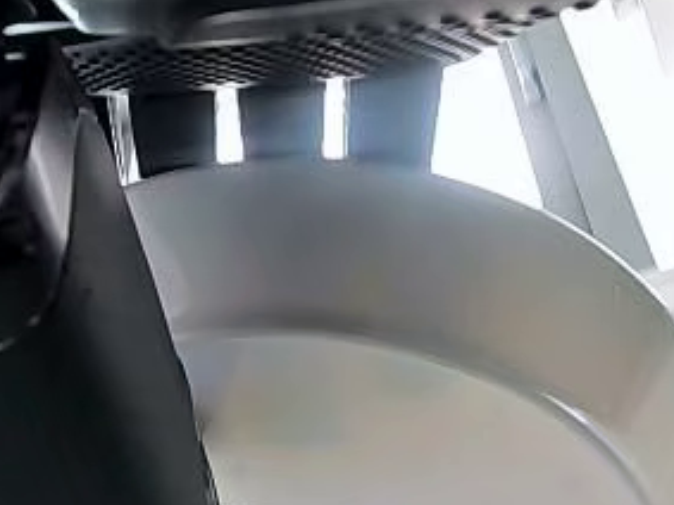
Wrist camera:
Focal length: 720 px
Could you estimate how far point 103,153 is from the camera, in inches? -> 2.9 in
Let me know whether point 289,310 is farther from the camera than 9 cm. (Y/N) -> Y
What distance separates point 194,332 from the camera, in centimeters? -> 10.9 cm
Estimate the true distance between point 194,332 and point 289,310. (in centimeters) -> 1.6 cm
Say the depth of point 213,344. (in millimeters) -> 110 mm
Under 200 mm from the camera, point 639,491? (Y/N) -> Y
